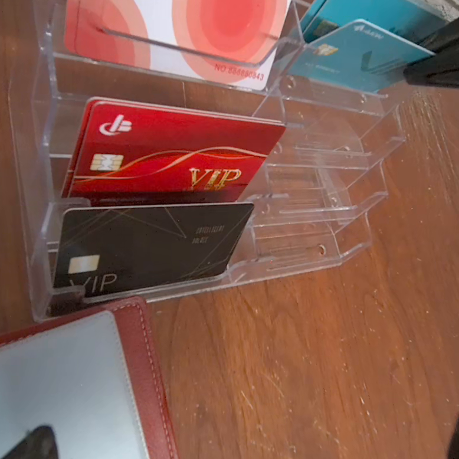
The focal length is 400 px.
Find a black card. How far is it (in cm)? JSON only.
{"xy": [122, 248], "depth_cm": 15.9}
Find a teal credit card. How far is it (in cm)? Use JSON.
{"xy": [358, 58], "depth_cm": 19.6}
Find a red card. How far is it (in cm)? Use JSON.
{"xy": [154, 154], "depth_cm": 15.5}
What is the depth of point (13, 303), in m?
0.16
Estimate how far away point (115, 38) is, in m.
0.14
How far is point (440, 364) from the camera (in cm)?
31.9
